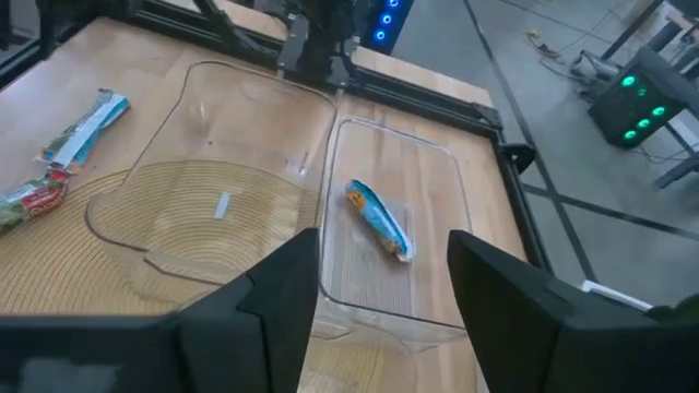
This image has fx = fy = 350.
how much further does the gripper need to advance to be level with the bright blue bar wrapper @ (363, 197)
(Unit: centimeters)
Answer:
32.0 centimeters
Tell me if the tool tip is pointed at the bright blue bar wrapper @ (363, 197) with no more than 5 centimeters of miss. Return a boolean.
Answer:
False
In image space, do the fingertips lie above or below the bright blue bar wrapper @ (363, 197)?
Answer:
Below
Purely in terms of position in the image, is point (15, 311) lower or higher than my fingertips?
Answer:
Lower
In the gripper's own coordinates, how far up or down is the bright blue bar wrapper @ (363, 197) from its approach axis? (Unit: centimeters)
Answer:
Down 10.3 centimeters
